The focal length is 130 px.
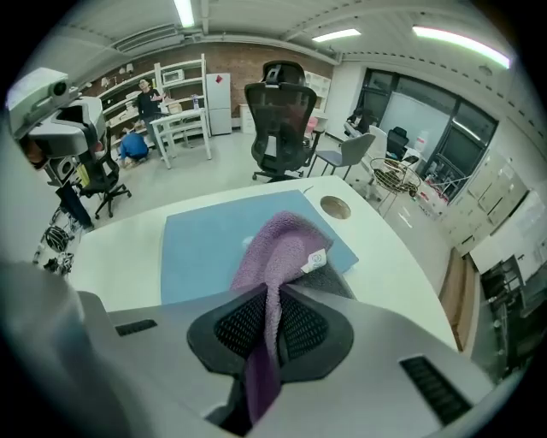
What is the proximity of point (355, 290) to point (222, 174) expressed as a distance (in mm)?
1873

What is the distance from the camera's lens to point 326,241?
0.116m

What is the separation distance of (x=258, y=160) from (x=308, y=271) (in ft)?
3.767

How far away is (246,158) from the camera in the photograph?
77.72 inches

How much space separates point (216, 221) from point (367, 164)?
73.14 inches

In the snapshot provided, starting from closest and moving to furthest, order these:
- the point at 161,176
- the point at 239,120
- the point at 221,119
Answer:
the point at 161,176 → the point at 221,119 → the point at 239,120

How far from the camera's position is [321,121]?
344.0cm

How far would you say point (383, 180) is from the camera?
1.015 m

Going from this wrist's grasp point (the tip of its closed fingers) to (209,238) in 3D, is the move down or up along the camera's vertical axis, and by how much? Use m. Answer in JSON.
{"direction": "up", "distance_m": 0.034}

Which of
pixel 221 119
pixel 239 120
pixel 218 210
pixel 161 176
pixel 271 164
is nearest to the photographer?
pixel 218 210

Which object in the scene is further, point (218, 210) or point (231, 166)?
point (231, 166)

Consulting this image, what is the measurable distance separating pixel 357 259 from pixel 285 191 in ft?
0.484

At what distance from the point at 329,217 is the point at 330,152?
162.9cm

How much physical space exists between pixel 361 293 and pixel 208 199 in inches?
9.73

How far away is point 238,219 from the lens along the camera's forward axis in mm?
164

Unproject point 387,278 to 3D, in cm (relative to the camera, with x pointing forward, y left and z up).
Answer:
(13.5, -15.7, -7.7)

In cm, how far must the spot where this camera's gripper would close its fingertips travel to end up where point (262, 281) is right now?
0.7

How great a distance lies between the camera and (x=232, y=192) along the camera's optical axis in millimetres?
209

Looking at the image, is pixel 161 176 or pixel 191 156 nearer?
pixel 161 176

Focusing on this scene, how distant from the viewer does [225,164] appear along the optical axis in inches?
71.19

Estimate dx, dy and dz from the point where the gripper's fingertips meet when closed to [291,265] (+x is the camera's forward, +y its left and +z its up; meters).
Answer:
(0.004, -0.022, 0.015)

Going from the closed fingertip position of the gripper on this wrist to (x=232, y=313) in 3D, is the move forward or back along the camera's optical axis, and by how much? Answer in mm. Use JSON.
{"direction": "back", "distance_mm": 40}

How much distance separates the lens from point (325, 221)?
17.6cm

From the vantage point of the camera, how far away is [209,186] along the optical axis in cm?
146.8

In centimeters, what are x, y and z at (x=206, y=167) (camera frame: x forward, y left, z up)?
(174.4, 102.5, 83.9)

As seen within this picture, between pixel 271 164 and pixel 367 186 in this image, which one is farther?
pixel 367 186

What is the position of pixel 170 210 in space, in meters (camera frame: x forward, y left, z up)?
(0.172, 0.164, 0.018)
